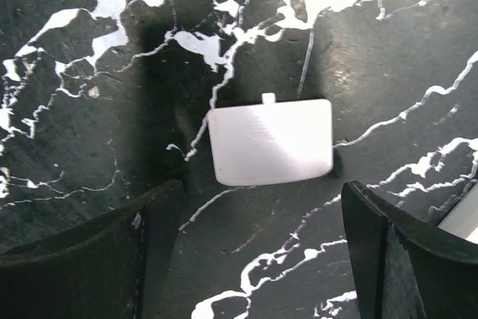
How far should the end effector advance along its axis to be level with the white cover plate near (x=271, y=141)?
0.011 metres
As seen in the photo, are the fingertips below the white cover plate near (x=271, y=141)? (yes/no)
Yes
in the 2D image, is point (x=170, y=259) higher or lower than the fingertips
Lower
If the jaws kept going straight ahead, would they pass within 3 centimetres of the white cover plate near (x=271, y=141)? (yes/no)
Yes
